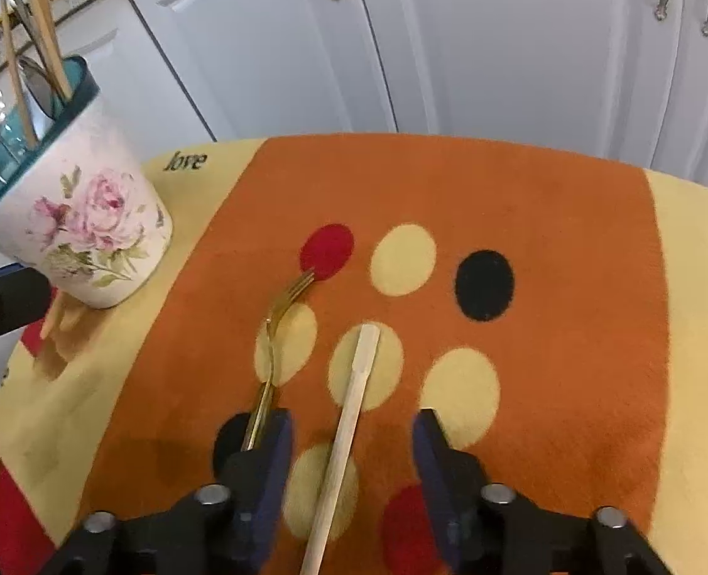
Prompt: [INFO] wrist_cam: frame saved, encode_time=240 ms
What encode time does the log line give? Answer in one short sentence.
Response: The encode time is 240 ms.

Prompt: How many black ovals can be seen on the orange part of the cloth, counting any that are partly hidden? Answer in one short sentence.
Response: There are two black ovals.

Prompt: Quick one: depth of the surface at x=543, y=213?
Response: Depth: 177 mm.

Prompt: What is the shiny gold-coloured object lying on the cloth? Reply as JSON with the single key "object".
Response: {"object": "fork"}

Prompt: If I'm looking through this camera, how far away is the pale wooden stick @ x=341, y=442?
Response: 138 mm from the camera.

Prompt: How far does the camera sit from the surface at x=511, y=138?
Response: Around 566 mm.

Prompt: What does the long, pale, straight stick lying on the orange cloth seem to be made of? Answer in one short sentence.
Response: It seems to be made of wood.

